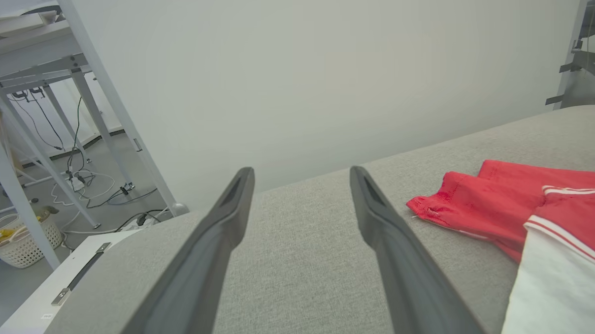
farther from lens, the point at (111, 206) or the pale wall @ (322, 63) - The point at (111, 206)
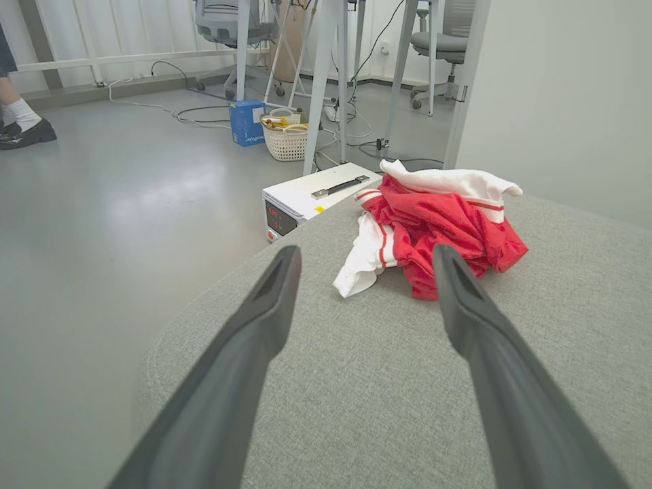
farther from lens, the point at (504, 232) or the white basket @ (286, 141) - The white basket @ (286, 141)
